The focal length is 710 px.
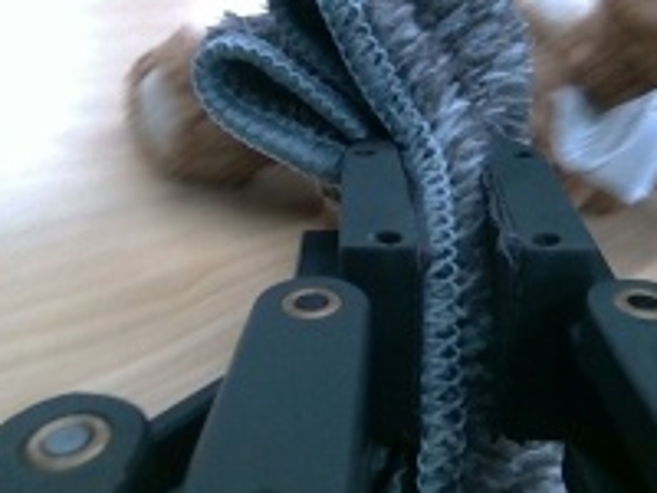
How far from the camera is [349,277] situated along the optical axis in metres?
0.085

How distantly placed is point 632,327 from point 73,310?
25.4 cm

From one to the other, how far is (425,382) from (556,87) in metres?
0.308

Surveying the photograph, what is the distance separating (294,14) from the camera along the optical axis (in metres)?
0.124

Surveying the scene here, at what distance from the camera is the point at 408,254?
0.083 m

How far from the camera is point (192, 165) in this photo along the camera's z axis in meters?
0.348

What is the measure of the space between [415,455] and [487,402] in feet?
0.039

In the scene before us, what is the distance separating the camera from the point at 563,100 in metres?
0.365

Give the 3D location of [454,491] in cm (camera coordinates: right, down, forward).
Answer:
(1.6, 3.1, 9.2)

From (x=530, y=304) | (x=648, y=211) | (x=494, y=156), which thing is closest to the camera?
(x=530, y=304)

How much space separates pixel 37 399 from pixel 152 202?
4.72 inches

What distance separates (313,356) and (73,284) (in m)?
0.252

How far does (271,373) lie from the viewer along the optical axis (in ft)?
0.219

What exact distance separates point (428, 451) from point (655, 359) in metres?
0.035

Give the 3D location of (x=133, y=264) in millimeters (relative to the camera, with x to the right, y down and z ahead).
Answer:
(-83, 7, 315)

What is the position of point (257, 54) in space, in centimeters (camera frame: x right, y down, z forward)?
(-1.2, -3.4, 12.5)

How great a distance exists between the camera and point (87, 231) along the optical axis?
0.324m

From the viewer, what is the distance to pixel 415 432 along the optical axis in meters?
0.092

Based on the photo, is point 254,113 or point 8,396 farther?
point 8,396

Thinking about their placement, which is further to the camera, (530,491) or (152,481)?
(530,491)

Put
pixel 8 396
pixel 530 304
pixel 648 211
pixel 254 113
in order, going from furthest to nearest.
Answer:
pixel 648 211
pixel 8 396
pixel 254 113
pixel 530 304

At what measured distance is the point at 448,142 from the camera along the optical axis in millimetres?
106

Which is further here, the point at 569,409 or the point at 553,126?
the point at 553,126
